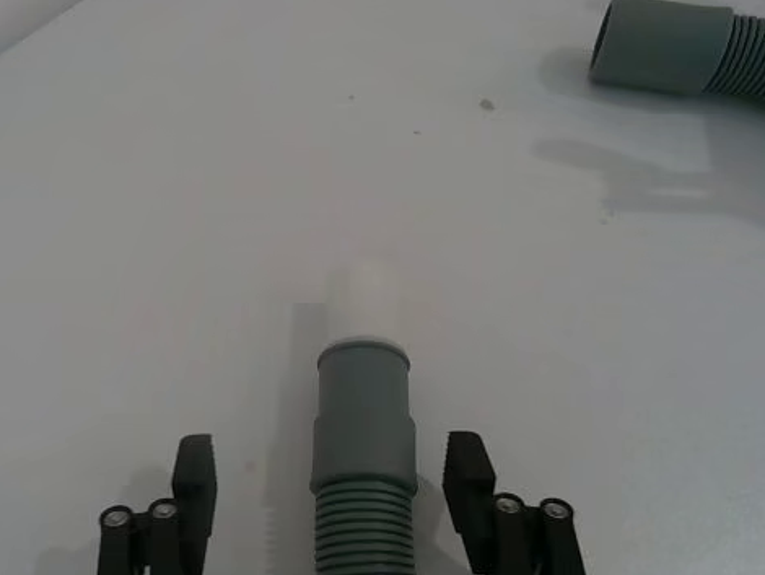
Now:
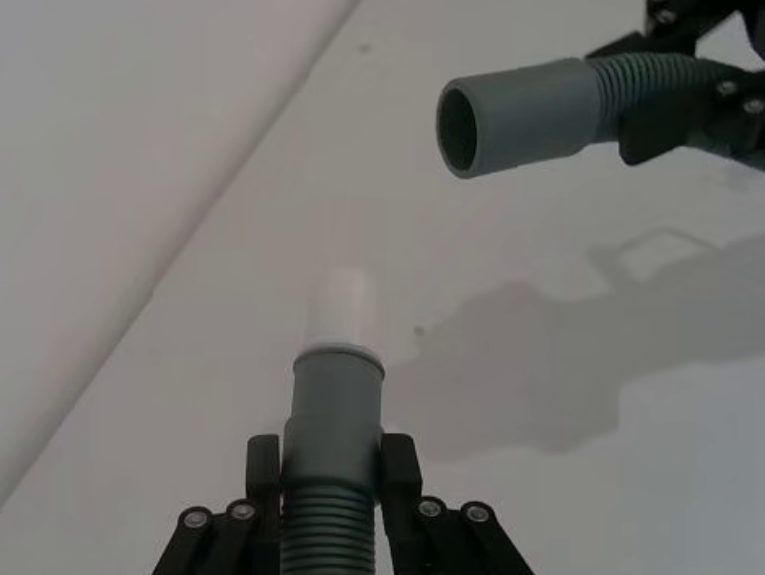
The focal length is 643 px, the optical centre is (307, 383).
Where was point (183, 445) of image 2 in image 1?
[148, 147]
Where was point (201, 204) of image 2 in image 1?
out of view
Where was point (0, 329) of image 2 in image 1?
out of view
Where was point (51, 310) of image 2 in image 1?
out of view
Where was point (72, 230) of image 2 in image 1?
out of view
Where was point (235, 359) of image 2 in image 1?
[252, 68]
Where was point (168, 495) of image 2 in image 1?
[108, 200]
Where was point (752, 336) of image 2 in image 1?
out of view
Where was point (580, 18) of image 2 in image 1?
out of view
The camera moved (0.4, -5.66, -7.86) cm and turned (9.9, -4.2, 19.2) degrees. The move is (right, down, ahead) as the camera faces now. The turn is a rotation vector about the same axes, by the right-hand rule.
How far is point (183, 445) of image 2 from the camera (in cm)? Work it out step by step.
In image 1: (148, 147)
Lens distortion: small
Without the rotation = (148, 147) rotated by (-9.9, 4.2, -19.2) degrees = (155, 321)
Shift in y = 321 - 445 = -124 px
Pixels from centre = 321 - 383 = -62 px
Depth = (focal length × move down - pixels from centre × move ahead) / shift = (643 × (-5.66) - (-62) × (-7.86)) / (-124) = (-3639.38 - 487.32) / (-124) = -4126.7 / (-124) = 33.3 cm
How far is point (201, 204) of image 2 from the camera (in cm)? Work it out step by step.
In image 1: out of view, so can't triangulate
Depth by eye ≈ 43.4 cm
